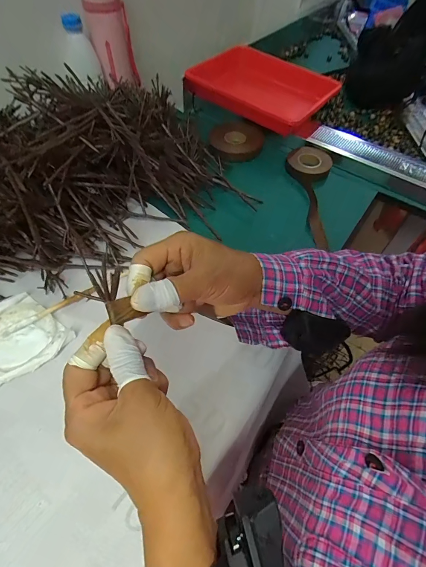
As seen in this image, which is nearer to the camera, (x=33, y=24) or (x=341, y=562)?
(x=341, y=562)

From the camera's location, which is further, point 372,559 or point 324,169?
point 324,169

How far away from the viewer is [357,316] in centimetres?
32.0

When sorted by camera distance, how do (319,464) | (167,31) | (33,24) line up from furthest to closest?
(167,31)
(33,24)
(319,464)

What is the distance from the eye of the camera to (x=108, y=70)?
0.58 meters

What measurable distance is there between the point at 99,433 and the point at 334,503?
16.5 cm

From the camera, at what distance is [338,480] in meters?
0.22

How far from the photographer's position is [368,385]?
242 millimetres

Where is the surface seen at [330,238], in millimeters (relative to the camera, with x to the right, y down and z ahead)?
(233, -90, 609)

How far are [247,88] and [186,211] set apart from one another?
43.0 cm

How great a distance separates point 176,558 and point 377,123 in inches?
31.49

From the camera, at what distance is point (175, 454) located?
184mm

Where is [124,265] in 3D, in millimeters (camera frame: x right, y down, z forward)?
(-128, -26, 448)

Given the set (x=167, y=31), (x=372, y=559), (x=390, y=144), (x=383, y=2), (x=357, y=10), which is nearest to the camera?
(x=372, y=559)

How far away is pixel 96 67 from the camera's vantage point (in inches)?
22.47

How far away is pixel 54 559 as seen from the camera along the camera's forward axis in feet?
0.87

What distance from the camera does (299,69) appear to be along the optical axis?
2.106 ft

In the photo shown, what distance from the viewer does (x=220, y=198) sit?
1.708 ft

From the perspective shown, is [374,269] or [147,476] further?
[374,269]

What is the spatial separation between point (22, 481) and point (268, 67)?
0.83 metres

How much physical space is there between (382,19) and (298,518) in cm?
120.7

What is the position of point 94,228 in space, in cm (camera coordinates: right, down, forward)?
(-16.7, -7.8, 43.2)

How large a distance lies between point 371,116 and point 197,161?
445 millimetres
